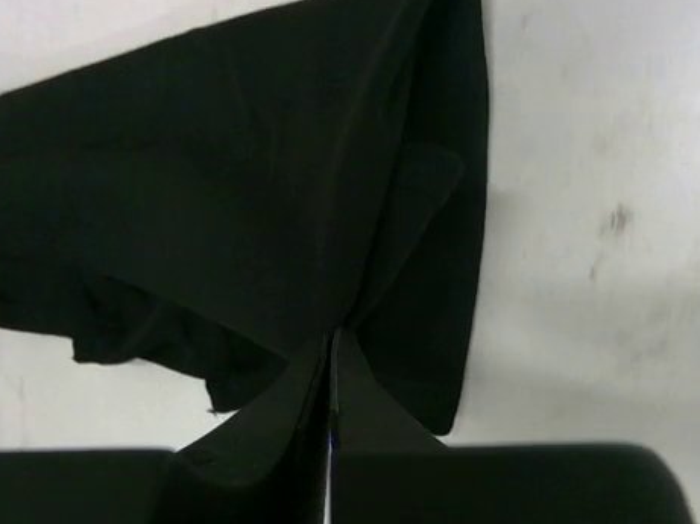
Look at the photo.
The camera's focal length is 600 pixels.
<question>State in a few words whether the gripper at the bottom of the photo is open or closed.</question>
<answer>Closed, or nearly so</answer>
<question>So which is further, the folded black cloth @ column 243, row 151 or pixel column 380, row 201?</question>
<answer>folded black cloth @ column 243, row 151</answer>
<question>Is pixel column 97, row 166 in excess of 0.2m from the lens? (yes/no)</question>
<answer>yes</answer>
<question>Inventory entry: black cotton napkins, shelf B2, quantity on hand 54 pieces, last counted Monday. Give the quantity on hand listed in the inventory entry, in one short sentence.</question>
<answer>The quantity on hand is 54 pieces.</answer>
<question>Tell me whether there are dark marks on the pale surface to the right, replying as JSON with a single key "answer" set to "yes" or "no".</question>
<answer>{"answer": "yes"}</answer>
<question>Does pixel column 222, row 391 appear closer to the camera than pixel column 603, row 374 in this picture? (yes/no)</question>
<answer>no</answer>
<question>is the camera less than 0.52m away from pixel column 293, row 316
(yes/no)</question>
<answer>yes</answer>
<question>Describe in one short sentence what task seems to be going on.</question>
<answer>The gripper seems to be handling a piece of fabric, perhaps to fold or move it.</answer>
